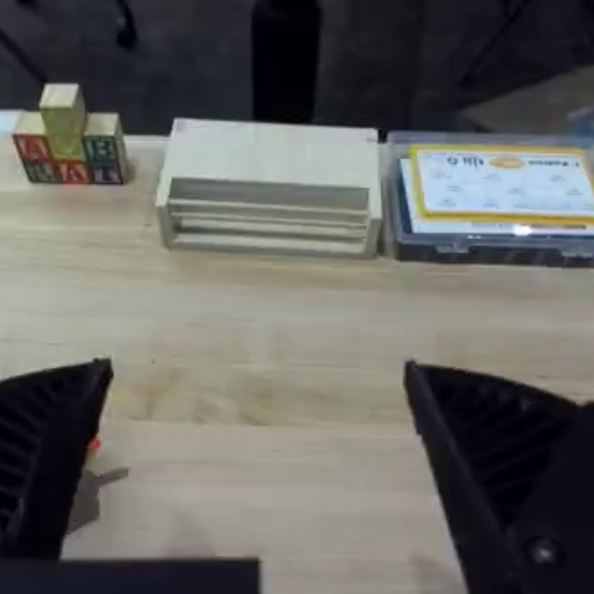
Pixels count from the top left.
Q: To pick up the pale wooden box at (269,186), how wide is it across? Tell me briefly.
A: Approximately 11.8 centimeters.
